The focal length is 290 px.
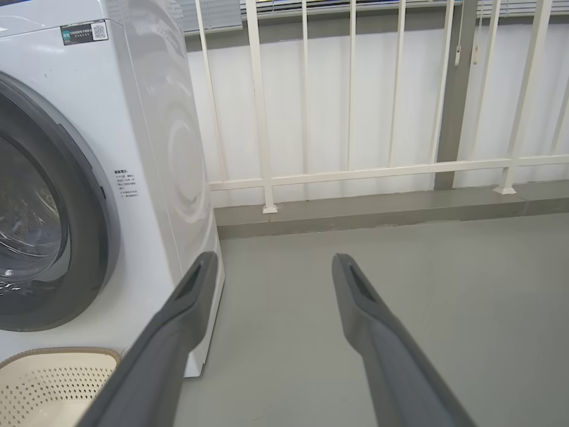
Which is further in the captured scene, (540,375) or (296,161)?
(296,161)

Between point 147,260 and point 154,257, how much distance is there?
0.047ft

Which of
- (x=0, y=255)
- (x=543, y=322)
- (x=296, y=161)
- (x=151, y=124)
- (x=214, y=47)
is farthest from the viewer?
(x=296, y=161)

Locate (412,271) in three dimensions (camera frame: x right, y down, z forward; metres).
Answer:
(0.425, 0.195, 0.992)

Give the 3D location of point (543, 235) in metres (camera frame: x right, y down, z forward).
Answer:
(0.981, 0.084, 1.126)

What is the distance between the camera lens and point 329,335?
2.420 feet

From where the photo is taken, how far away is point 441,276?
954 millimetres

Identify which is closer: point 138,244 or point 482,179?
point 138,244

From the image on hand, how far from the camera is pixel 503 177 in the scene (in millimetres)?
1384

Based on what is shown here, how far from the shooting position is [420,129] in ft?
4.37

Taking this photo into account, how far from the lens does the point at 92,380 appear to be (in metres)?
0.57

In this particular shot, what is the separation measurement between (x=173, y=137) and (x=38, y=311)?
0.41m

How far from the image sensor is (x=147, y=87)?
0.47 metres

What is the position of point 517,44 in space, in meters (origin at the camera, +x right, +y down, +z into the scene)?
(0.968, -0.704, 1.211)

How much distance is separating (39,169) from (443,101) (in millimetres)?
1440

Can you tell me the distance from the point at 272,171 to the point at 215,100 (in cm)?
39.2

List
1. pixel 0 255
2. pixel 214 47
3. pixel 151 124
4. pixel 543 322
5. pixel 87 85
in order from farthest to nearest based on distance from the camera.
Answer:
pixel 214 47 > pixel 543 322 > pixel 0 255 > pixel 151 124 > pixel 87 85

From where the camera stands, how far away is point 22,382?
1.790 feet

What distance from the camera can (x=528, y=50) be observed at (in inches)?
47.21

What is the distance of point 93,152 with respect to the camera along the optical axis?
1.397 ft

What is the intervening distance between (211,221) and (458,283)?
2.527 feet

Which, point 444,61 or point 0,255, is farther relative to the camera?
point 444,61

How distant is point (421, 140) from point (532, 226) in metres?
0.56
